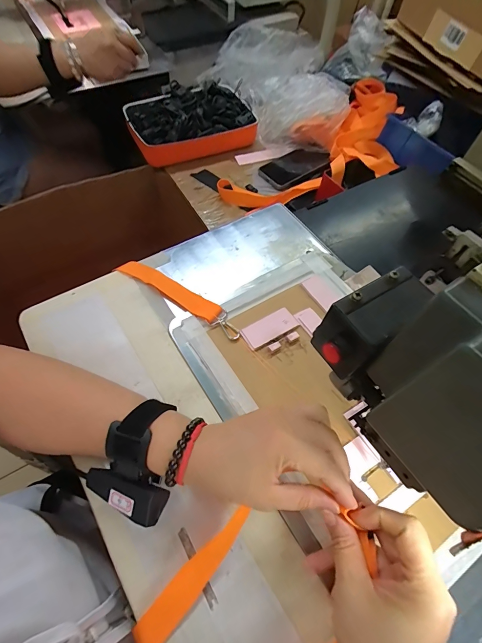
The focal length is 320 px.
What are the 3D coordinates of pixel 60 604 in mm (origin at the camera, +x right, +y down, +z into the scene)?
(-129, 202, 209)

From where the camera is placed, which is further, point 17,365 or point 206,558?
point 17,365

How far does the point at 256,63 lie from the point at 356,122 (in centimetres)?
35.4

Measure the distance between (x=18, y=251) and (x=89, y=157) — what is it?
0.591 meters

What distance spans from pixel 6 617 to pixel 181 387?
221 mm

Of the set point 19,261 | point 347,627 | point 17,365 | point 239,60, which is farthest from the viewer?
point 239,60

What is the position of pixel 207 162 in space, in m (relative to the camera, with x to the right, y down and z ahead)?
(-0.077, -0.345, 0.735)

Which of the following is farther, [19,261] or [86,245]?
[86,245]

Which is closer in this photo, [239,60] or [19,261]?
[19,261]

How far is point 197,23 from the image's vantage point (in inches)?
36.86

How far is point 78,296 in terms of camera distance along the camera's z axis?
1.341 ft

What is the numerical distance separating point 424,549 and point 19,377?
1.153 ft

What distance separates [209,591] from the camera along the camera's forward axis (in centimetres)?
26.1

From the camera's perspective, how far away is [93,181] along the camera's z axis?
67.2 cm

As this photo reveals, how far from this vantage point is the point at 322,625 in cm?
26.0

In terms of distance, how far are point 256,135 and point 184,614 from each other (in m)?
0.840

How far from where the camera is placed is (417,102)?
736mm

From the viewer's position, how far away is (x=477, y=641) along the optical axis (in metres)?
0.264

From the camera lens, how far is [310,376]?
1.230 ft

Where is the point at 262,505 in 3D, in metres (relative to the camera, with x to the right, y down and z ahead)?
(0.016, 0.144, 0.244)

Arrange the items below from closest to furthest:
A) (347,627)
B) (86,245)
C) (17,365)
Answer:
(347,627) < (17,365) < (86,245)

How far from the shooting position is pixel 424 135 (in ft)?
2.288

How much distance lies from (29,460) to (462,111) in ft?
3.366
